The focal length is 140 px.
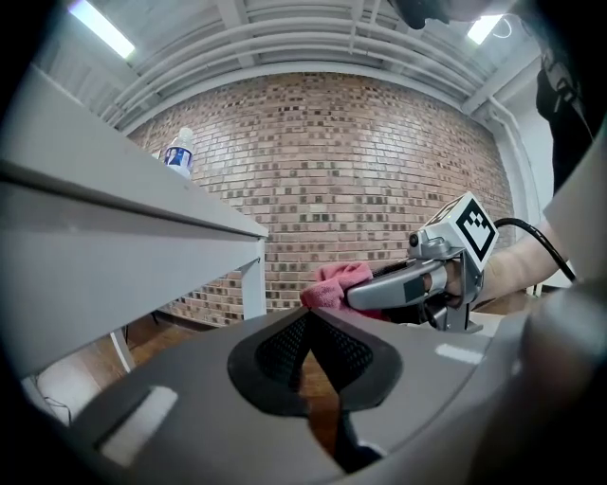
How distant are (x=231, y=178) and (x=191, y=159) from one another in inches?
29.98

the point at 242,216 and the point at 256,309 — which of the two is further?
the point at 256,309

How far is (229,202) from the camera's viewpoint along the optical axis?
91.2 cm

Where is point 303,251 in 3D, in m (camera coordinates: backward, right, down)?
(-0.894, -0.024, 0.085)

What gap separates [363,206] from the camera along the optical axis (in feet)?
2.941

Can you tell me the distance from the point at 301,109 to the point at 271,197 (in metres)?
0.796

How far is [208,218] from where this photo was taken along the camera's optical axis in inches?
3.73

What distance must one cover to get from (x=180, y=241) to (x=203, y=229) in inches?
1.21

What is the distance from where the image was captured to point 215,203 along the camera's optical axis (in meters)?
0.106

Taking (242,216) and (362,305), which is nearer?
(362,305)

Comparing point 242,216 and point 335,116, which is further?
point 335,116

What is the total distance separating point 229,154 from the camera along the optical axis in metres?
0.922

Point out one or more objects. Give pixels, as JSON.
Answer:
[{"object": "bottle", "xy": [177, 155]}]

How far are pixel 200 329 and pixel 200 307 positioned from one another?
20.0 cm

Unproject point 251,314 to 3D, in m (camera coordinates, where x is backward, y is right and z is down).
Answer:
(-0.325, -0.140, 0.194)

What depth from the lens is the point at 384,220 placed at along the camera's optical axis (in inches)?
35.12

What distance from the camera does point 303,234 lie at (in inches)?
35.31

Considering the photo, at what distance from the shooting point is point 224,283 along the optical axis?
0.894m
